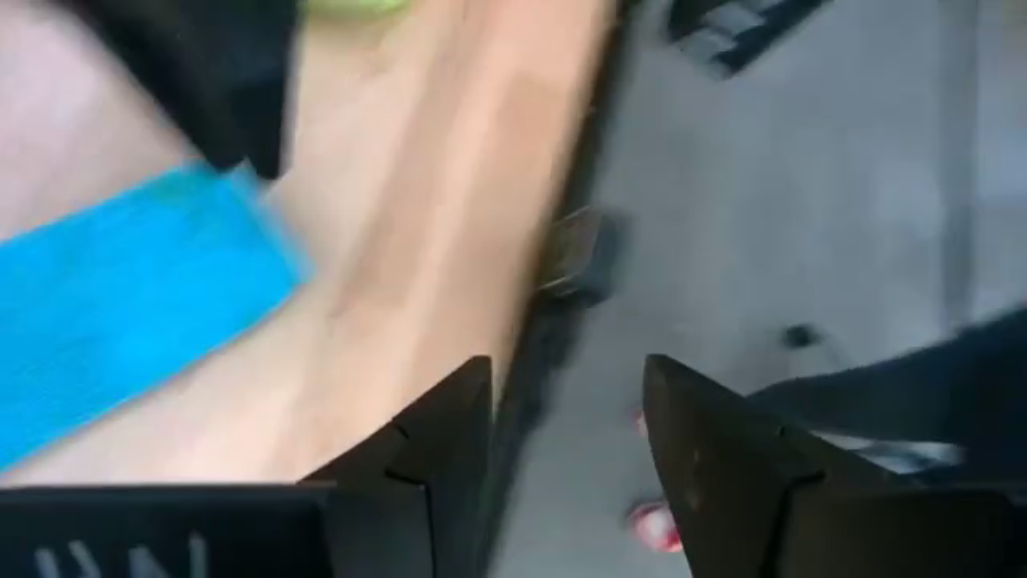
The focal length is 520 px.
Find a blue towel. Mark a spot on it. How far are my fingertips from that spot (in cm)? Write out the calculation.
Where the fingertips would meet: at (566, 385), depth ≈ 11.0 cm
Blue towel: at (137, 281), depth ≈ 23.8 cm
Forward = object depth − fingertip depth = 23.8 − 11.0 = 12.8 cm
Right of the fingertips ≈ -18.7 cm
Down from the fingertips ≈ -2.5 cm
Total distance = √(forward² + right² + down²) = √(12.8² + (-18.7)² + (-2.5)²) = 22.8 cm
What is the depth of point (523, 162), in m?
0.331
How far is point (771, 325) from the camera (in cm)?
140.8
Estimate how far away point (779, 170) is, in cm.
156.1
